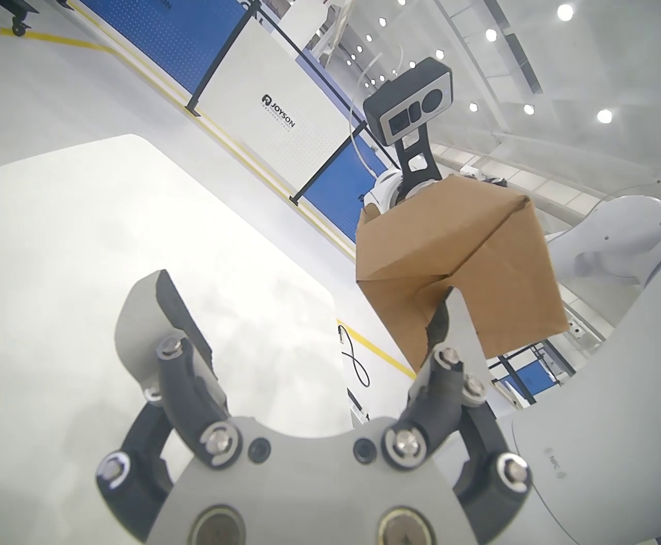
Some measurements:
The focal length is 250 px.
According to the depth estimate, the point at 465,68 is 4.102 m from the camera.
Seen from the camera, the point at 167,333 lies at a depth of 0.078 m.
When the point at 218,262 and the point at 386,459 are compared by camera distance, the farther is the point at 218,262.
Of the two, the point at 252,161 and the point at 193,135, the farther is the point at 252,161.
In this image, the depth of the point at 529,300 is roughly 0.113 m.
